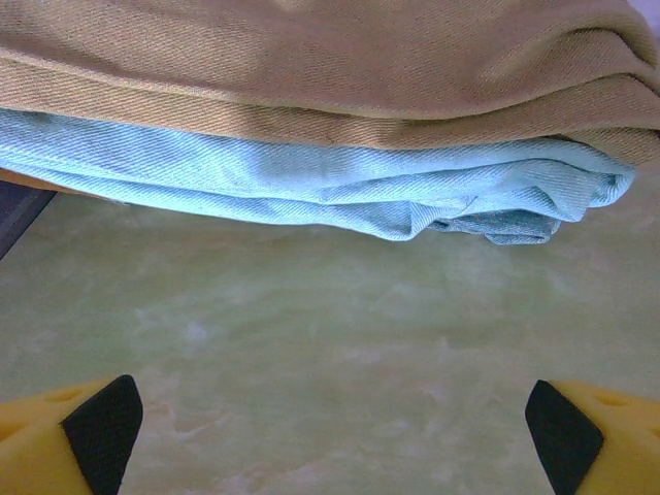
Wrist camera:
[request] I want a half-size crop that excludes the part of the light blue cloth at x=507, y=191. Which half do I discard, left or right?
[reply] right
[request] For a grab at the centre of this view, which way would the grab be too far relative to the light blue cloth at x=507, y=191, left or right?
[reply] left
